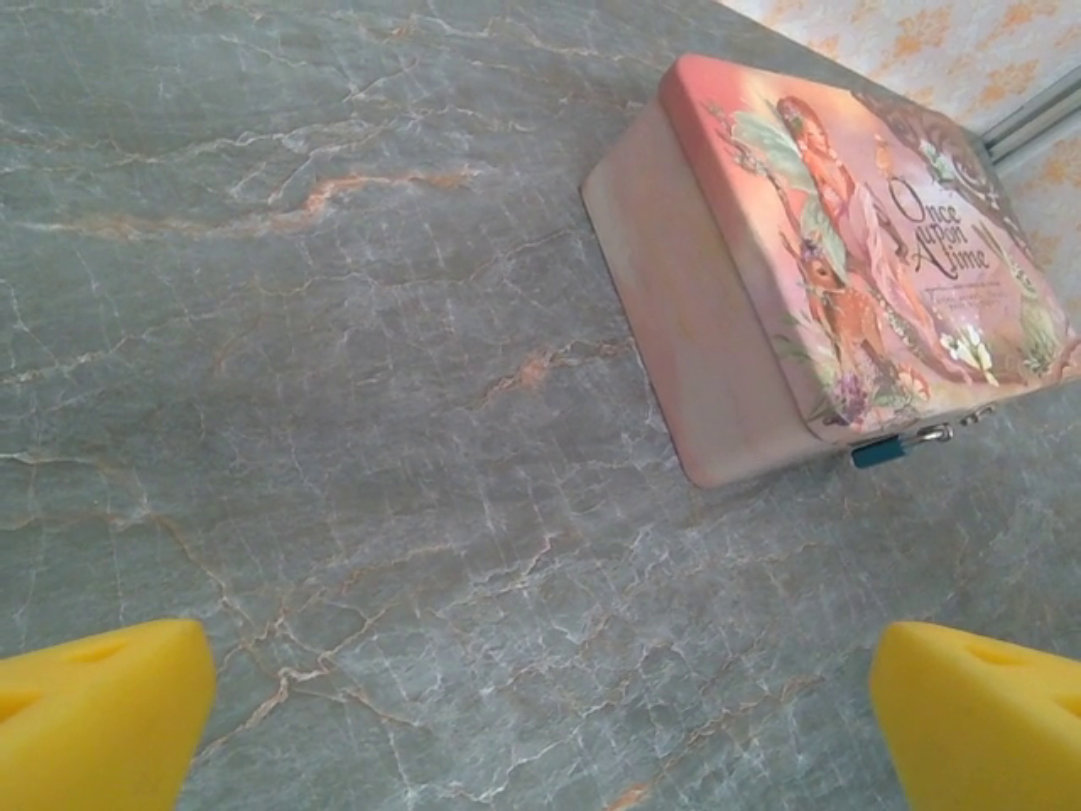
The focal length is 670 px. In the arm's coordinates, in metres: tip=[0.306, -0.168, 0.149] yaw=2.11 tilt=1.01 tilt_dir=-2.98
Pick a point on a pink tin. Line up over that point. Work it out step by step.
Pink tin: at (831, 288)
Spot straight below the gripper: (317, 695)
Gap right in the image ≈ 0.163 m
Gap up in the image ≈ 0.150 m
Image right, in the arm's axes = (cos(yaw), sin(yaw)) = (cos(2.11), sin(2.11)) = (-0.513, 0.858)
Image up, in the arm's axes = (-sin(yaw), cos(yaw)) = (-0.858, -0.513)
Move = gap right × image right + gap up × image up = 0.163 × (-0.513, 0.858) + 0.150 × (-0.858, -0.513) = (-0.212, 0.063) m
New position = tip + move = (0.306, -0.168) + (-0.212, 0.063) = (0.094, -0.105) m
Length of the move = √((-0.212)² + 0.063²) = 0.221 m
Lined up before the move (within 0.02 m)? 0.221 ≥ 0.02, so no
